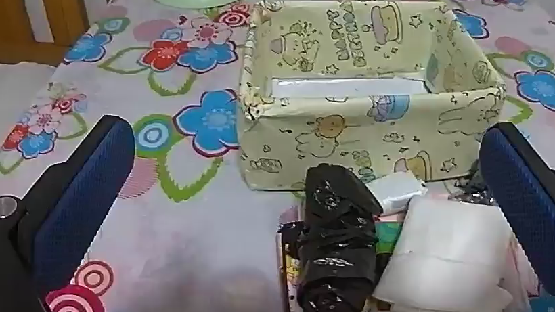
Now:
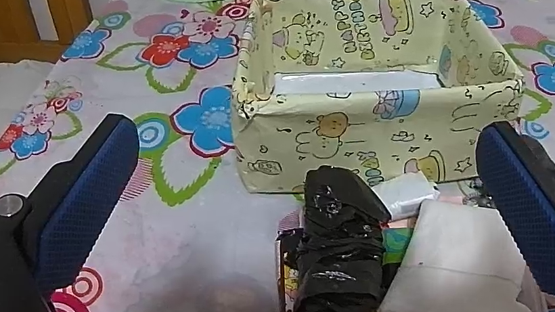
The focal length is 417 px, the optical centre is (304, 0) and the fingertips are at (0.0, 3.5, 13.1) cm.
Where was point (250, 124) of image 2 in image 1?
[255, 126]
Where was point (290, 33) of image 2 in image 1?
[287, 41]
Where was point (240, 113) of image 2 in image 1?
[246, 115]
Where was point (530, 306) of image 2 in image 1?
[511, 292]
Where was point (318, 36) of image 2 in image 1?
[313, 44]
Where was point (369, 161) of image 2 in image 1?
[363, 160]
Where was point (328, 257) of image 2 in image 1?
[327, 246]
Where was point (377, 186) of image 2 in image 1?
[370, 183]
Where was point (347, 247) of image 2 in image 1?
[344, 236]
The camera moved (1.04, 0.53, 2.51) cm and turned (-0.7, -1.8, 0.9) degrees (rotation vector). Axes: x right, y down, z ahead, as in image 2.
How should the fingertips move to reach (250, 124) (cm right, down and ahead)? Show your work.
In image 1: (255, 126)
Lens distortion: small
Without the rotation = (255, 126) rotated by (0.7, 1.8, -0.9) degrees = (270, 121)
Parallax in x = 270 - 250 = 20 px
Pixels from centre = 270 - 304 = -34 px
Depth = (focal length · move right - pixels from centre · move ahead) / parallax = (417 · 1.04 - (-34) · 2.51) / 20 = (433.68 - (-85.34)) / 20 = 519.02 / 20 = 26.0 cm
Right of the camera ≈ -3.5 cm
Down from the camera ≈ 8.0 cm
From the fingertips = (right, down, depth) - fingertips = (-3.5, 8.0, 26.0) - (0.0, 3.5, 13.1) = (-3.5, 4.5, 12.9) cm
If I closed now, would that point be between the fingertips? no
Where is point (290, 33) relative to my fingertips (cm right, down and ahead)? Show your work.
In image 1: (287, 41)
Lens distortion: small
Without the rotation = (287, 41) rotated by (0.7, 1.8, -0.9) degrees = (301, 36)
Parallax in x = 301 - 290 = 11 px
Pixels from centre = 301 - 304 = -3 px
Depth = (focal length · move right - pixels from centre · move ahead) / parallax = (417 · 1.04 - (-3) · 2.51) / 11 = (433.68 - (-7.53)) / 11 = 441.21 / 11 = 40.1 cm
Right of the camera = (x - centre x) · depth / focal length = (290 - 304) · 40.1 / 417 = -1.3 cm
Down from the camera = (y - centre y) · depth / focal length = (33 - 0) · 40.1 / 417 = 3.2 cm
From the fingertips = (right, down, depth) - fingertips = (-1.3, 3.2, 40.1) - (0.0, 3.5, 13.1) = (-1.3, -0.3, 27.0) cm
If I closed now, would that point be between the fingertips? no
